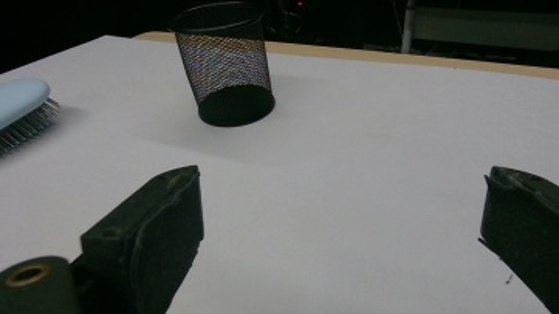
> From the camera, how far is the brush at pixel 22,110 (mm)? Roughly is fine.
approx. 315 millimeters
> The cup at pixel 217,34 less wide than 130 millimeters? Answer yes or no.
yes
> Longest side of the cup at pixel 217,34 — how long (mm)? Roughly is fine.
approx. 125 millimeters
